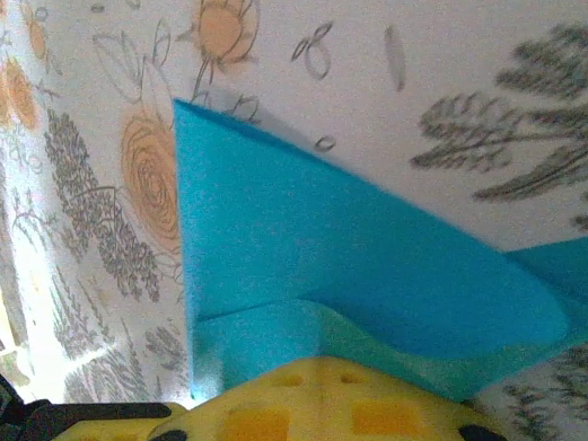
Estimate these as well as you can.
1. Along the viewing direction, how far away is pixel (x=25, y=386) in millimeters? Number only.
432
2. Identify whichever of pixel (x=455, y=244) and pixel (x=50, y=290) lies farther from the camera.
pixel (x=50, y=290)
3. How much depth separates pixel (x=453, y=105) from pixel (x=8, y=368) in millimeters? Number only.
370
4. Tell me how far into the scene pixel (x=319, y=116) sits, measured from the camera. Use millimeters. Number only.
73
